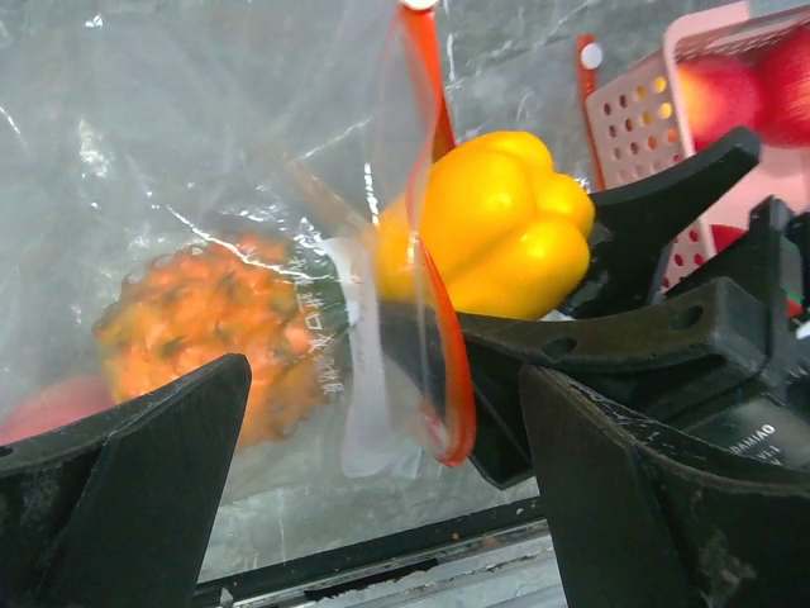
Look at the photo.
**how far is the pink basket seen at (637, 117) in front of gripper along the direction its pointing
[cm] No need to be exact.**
About 20 cm along the axis.

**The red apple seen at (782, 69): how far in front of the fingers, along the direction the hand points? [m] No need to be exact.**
I'd say 0.25 m.

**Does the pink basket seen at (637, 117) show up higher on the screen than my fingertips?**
Yes.

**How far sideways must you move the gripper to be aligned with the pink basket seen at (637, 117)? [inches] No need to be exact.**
Something like 5 in to the right.

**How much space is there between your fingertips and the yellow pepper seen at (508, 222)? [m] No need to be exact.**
The gap is 0.05 m.

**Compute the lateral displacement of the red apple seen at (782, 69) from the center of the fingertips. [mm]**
Probably 249 mm to the right.

